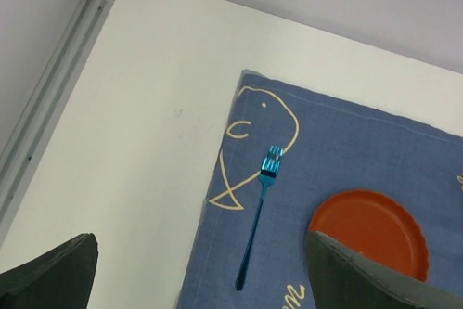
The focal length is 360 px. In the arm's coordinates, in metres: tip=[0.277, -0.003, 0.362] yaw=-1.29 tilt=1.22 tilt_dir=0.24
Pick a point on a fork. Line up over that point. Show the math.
Fork: at (257, 216)
Going straight down, the gripper lands at: (171, 297)
Error right in the image ≈ 0.117 m
Error up in the image ≈ 0.111 m
Image right, in the arm's axes = (cos(yaw), sin(yaw)) = (cos(-1.29), sin(-1.29)) = (0.277, -0.961)
Image up, in the arm's axes = (-sin(yaw), cos(yaw)) = (0.961, 0.277)
Move = error right × image right + error up × image up = 0.117 × (0.277, -0.961) + 0.111 × (0.961, 0.277) = (0.139, -0.082) m
New position = tip + move = (0.277, -0.003) + (0.139, -0.082) = (0.416, -0.085) m
Length of the move = √(0.139² + (-0.082)²) = 0.161 m
Lined up before the move (within 0.02 m)? 0.161 ≥ 0.02, so no
